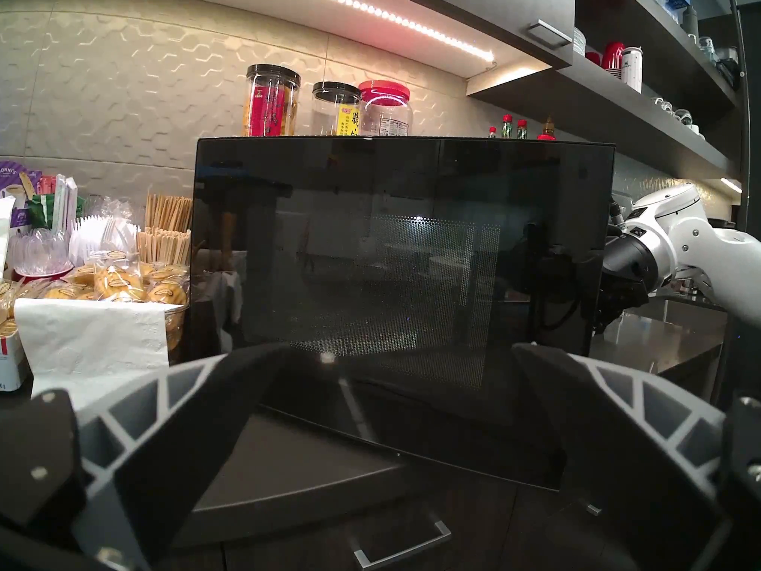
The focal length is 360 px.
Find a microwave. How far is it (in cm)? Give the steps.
Pixel: (399, 259)
Endpoints: (375, 444), (407, 137)
Span in pixels = sqrt((407 - 375)**2 + (444 - 137)**2) = 309 px
Actual span ~ 29.7 cm
Distance = focal length * actual span / span in pixels = 360 * 29.7 / 309 = 34.6 cm
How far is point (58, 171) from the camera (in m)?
0.595
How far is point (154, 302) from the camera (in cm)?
42.4
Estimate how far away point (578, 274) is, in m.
0.286
